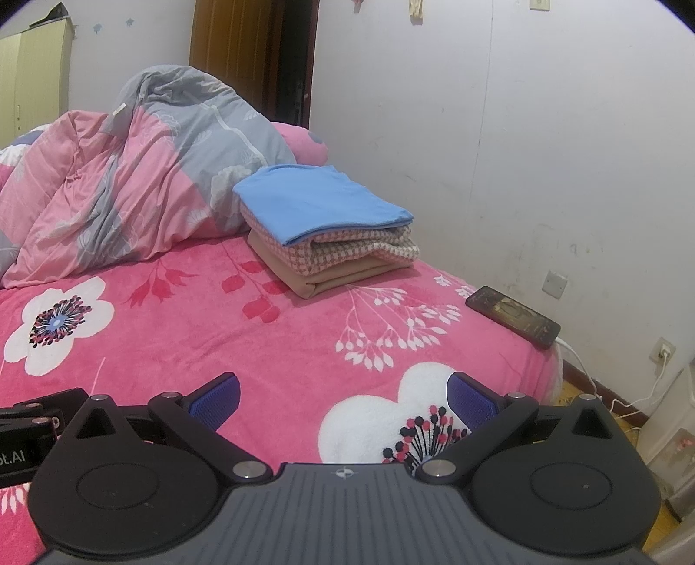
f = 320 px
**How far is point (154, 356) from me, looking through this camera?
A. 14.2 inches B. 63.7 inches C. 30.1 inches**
A

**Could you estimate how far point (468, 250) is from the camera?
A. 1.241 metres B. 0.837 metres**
A

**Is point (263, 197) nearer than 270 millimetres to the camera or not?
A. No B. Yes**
A

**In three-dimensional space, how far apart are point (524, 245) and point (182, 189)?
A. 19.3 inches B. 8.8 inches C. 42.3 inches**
C

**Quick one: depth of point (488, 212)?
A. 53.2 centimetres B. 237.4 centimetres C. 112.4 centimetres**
C

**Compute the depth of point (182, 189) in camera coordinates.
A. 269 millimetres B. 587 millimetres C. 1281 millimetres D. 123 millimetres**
B

